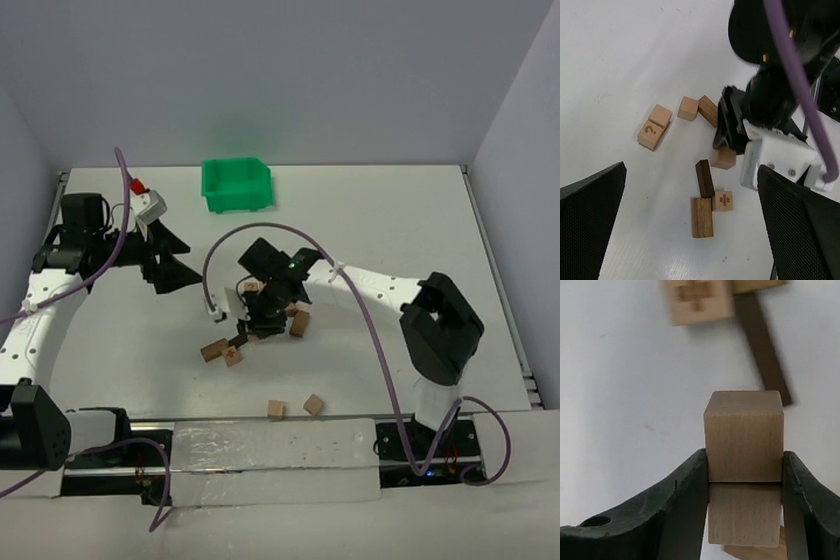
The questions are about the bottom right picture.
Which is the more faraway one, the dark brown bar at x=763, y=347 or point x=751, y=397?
The more distant is the dark brown bar at x=763, y=347.

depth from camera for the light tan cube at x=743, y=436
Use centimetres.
It's roughly 12.8 cm from the lens.

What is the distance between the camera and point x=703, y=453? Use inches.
Its depth is about 5.4 in.

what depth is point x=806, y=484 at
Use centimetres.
Around 10.0 cm.

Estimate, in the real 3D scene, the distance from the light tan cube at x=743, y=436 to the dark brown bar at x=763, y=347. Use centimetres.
approx 6.0 cm

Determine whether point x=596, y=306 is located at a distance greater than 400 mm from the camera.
no

